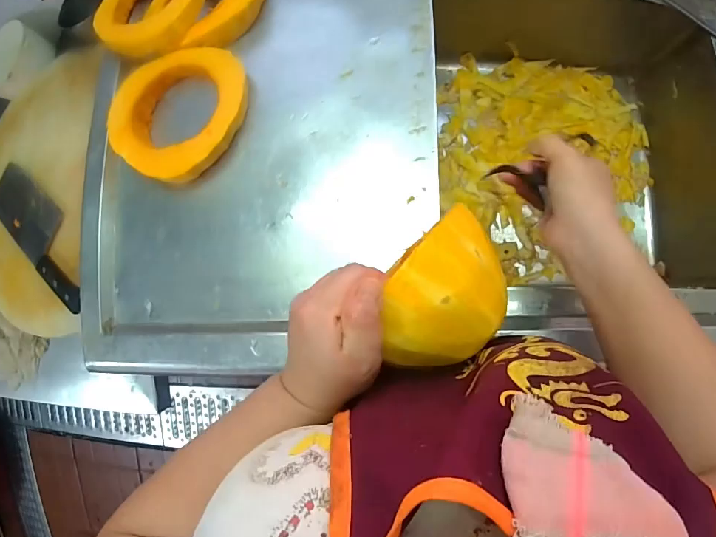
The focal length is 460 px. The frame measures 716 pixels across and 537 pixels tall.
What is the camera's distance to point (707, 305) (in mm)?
374

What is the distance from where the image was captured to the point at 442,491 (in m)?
0.146

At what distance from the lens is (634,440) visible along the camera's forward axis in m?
0.168

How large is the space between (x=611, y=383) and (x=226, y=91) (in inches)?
16.28

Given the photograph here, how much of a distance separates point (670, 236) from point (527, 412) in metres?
0.539

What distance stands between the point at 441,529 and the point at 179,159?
0.383m

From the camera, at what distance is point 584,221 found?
286mm

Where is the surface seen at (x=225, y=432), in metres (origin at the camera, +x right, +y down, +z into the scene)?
(-0.094, 0.111, 0.292)

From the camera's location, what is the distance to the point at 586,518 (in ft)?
0.426

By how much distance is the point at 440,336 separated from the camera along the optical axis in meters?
0.288

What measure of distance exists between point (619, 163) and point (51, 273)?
0.810 m

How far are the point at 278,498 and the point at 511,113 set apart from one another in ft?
1.974

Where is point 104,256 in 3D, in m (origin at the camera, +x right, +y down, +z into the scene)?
(-0.281, -0.019, 0.448)

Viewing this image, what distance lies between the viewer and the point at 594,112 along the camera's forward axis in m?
0.593

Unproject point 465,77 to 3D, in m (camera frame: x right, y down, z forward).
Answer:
(0.154, -0.292, 0.631)

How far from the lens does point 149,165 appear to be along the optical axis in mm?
408

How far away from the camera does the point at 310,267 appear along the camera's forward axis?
42.1 cm
